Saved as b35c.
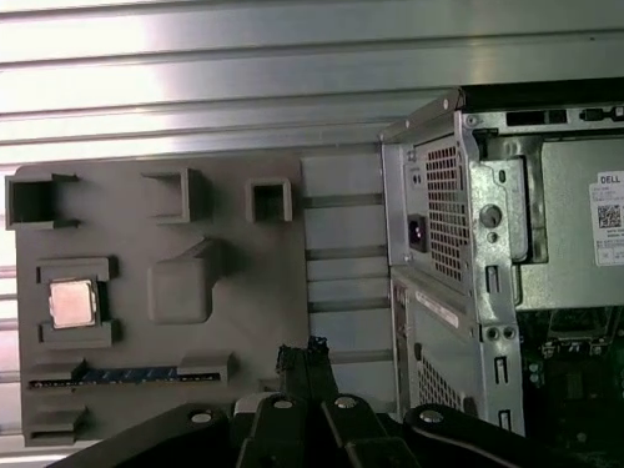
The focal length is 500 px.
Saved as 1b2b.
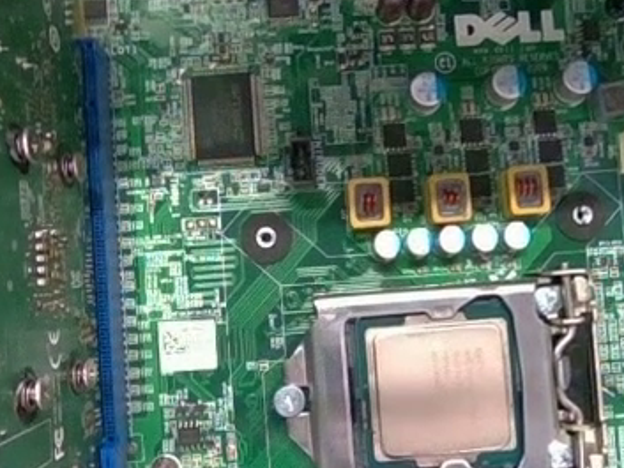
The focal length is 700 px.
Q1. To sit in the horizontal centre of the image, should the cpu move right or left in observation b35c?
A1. right

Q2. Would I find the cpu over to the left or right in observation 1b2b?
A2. right

